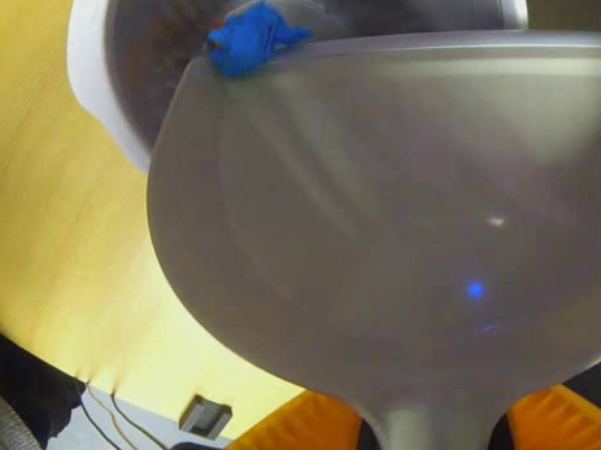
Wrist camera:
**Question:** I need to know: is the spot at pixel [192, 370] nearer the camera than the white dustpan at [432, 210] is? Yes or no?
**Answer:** no

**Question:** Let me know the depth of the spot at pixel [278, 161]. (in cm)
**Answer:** 17.7 cm

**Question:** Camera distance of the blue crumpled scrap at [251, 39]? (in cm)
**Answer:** 16.8 cm

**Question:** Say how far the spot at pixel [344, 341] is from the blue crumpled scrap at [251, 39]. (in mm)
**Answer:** 147 mm

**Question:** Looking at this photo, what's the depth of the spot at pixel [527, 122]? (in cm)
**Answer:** 13.9 cm

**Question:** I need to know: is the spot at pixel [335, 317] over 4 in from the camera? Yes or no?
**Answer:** yes

